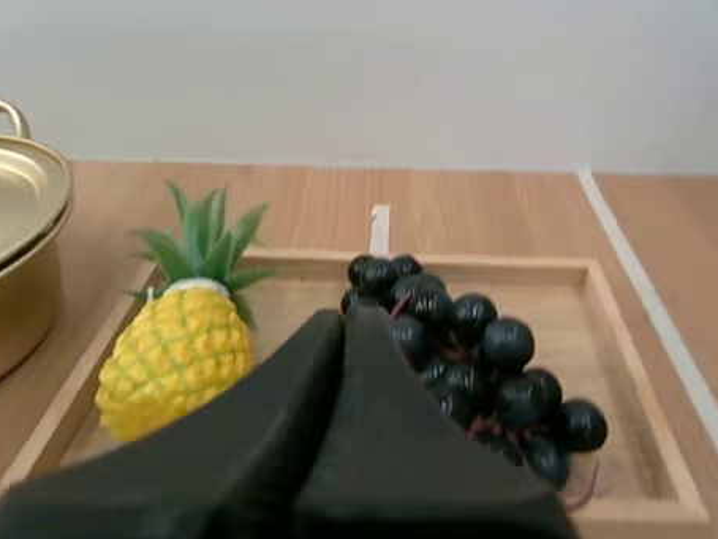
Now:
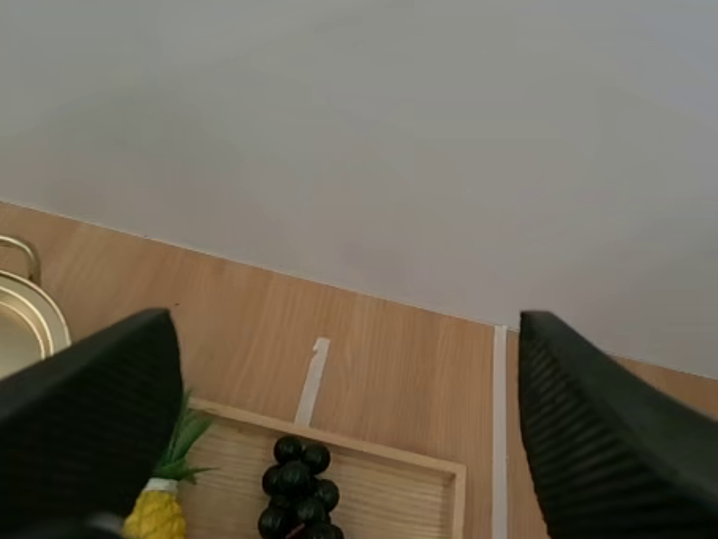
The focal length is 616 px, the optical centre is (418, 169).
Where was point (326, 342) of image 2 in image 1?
[385, 207]
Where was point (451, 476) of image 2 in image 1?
[582, 274]
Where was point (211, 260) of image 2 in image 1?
[234, 167]
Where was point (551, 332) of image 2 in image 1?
on the gripper
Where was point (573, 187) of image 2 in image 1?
out of view
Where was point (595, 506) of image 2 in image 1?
on the gripper
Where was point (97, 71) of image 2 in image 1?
out of view
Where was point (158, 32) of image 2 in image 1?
out of view
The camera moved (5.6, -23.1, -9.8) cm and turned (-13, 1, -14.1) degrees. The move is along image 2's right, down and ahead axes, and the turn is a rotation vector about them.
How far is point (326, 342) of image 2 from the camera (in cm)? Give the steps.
Same point in image 1: (385, 207)
Lens distortion: small
Without the rotation = (385, 207) rotated by (13, -1, 14.1) degrees = (383, 57)
Shift in y = 57 − 342 = -285 px
Pixels from centre = 57 − 169 = -112 px
Depth = (focal length × move down − pixels from centre × move ahead) ÷ shift = (616 × (-23.1) − (-112) × (-9.8)) ÷ (-285) = (-14229.6 − 1097.6) ÷ (-285) = -15327.2 ÷ (-285) = 53.8 cm
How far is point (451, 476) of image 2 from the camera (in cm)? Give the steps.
Same point in image 1: (582, 274)
Lens distortion: small
Without the rotation = (582, 274) rotated by (13, -1, 14.1) degrees = (555, 169)
Shift in y = 169 − 476 = -307 px
Pixels from centre = 169 − 169 = 0 px
Depth = (focal length × move down − pixels from centre × move ahead) ÷ shift = (616 × (-23.1) − 0 × (-9.8)) ÷ (-307) = (-14229.6 − 0) ÷ (-307) = -14229.6 ÷ (-307) = 46.4 cm
